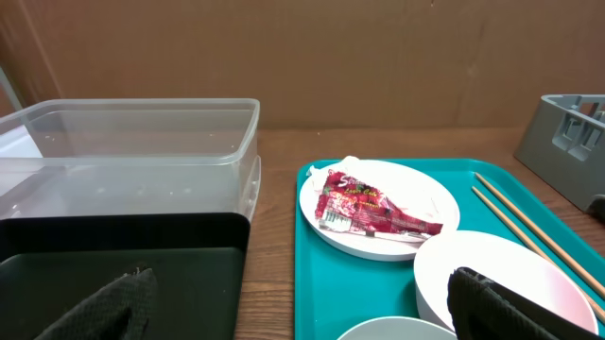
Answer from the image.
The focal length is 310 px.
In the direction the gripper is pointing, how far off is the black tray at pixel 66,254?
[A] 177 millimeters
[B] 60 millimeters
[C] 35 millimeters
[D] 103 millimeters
A
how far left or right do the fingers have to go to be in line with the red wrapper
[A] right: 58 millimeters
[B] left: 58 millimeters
A
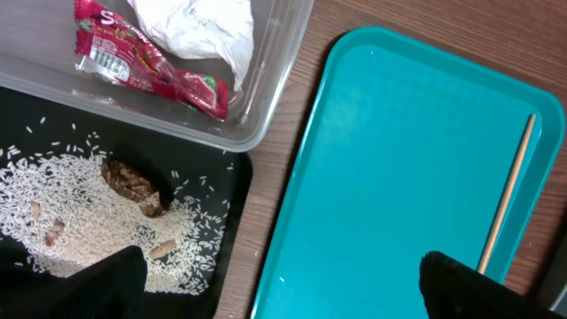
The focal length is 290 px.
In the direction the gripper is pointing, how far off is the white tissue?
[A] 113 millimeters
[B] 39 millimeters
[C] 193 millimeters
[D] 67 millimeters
C
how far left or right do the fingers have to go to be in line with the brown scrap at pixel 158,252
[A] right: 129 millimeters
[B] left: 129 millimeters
B
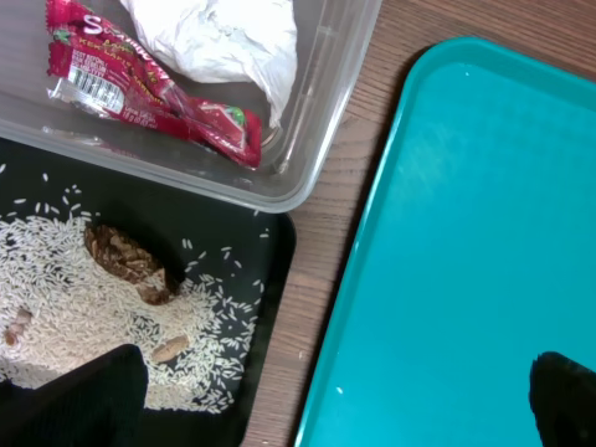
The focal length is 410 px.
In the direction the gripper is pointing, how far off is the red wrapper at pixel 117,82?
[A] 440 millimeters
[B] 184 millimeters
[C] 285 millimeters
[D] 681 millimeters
B
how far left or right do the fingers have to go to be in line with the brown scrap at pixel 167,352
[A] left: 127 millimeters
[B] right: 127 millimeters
A
